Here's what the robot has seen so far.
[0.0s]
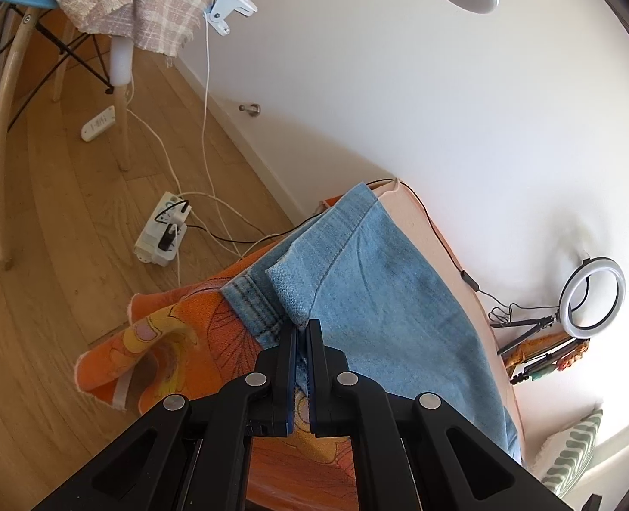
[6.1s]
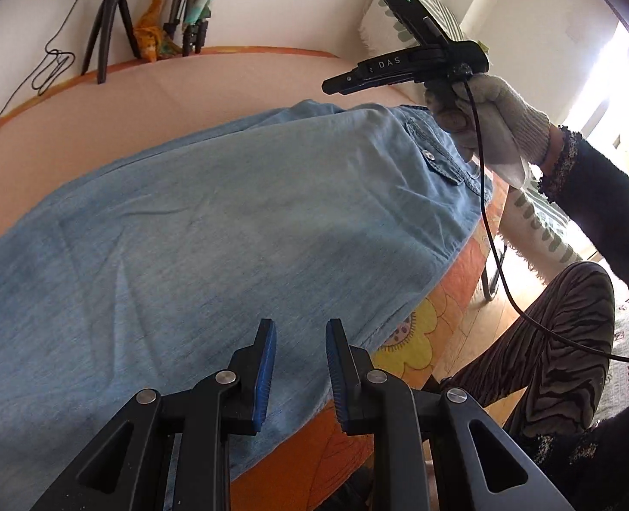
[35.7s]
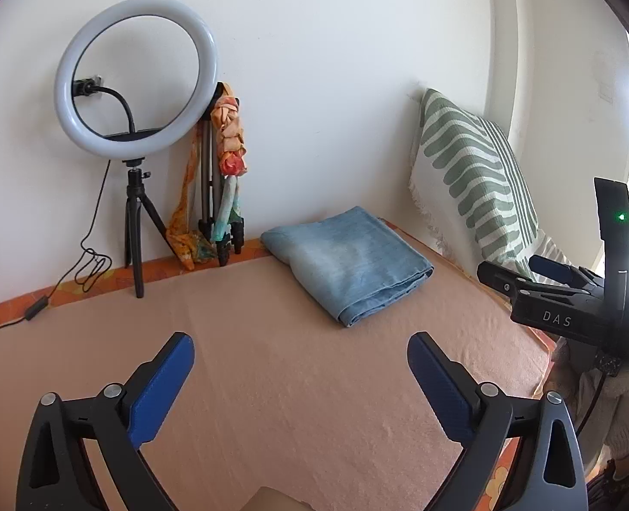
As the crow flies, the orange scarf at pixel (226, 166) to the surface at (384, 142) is 43.1 centimeters.
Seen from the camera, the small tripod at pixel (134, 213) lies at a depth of 31.6 centimeters.
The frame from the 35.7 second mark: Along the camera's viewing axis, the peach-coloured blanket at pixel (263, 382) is 27.2 centimeters out.
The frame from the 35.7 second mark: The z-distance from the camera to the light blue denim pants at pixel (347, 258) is 44.0 centimeters.
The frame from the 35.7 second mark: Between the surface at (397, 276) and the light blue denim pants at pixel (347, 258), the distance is 8.9 centimeters.
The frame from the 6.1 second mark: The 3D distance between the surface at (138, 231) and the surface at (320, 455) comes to 17.8 centimeters.
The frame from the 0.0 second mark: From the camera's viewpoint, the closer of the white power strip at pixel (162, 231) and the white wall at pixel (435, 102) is the white power strip.
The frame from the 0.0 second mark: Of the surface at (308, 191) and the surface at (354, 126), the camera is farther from the surface at (308, 191).
